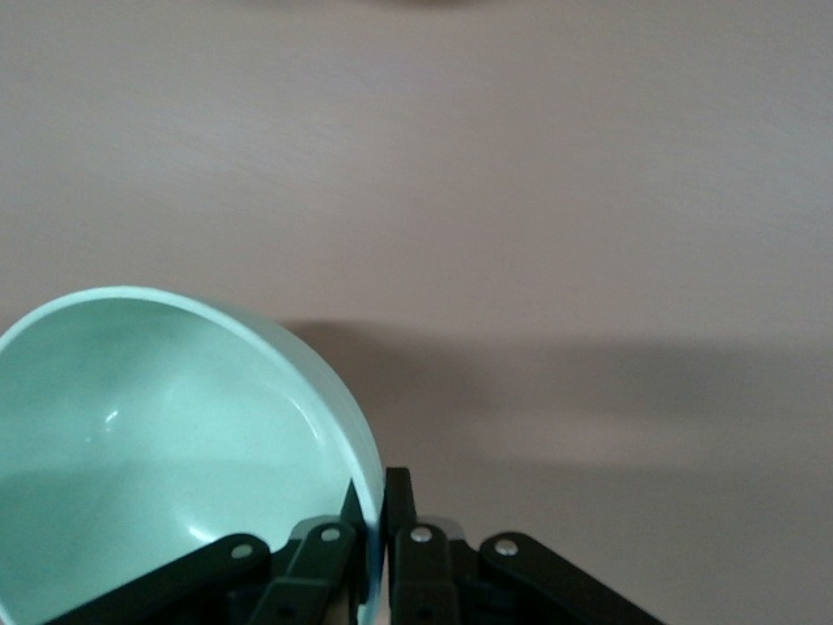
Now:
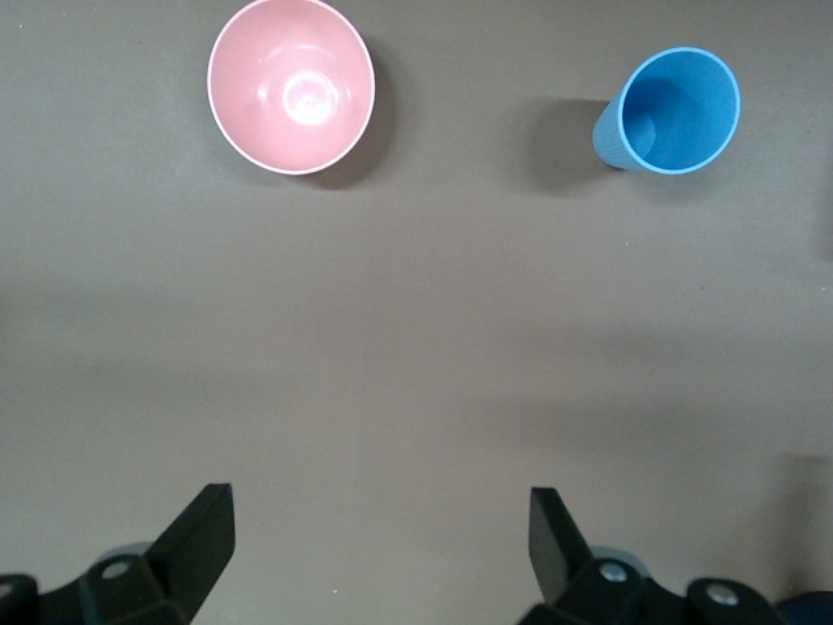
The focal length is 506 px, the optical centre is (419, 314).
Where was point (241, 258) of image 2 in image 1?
[238, 183]
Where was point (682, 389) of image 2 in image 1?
out of view
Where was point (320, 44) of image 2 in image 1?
out of view
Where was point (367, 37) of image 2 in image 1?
out of view
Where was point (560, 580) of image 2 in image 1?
on the gripper
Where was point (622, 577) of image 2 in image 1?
on the gripper
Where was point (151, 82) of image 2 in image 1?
out of view
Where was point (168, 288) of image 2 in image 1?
[77, 261]
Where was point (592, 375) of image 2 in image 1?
out of view
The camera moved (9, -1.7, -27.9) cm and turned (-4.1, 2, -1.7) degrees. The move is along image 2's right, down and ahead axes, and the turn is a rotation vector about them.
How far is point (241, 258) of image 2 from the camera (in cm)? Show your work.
In image 1: (238, 183)
Lens distortion: small
Corrected for the turn = (238, 183) rotated by (4.1, -2, 1.7) degrees = (218, 136)
Disparity in y = 136 - 258 = -122 px
Pixels from centre = 136 - 314 = -178 px
Depth = (focal length · move down - pixels from centre · move ahead) / disparity = (506 · (-1.7) - (-178) · (-27.9)) / (-122) = (-860.2 - 4966.2) / (-122) = -5826.4 / (-122) = 47.8 cm
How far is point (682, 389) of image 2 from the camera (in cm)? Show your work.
In image 1: out of view, so can't triangulate
Estimated depth ≈ 48.4 cm
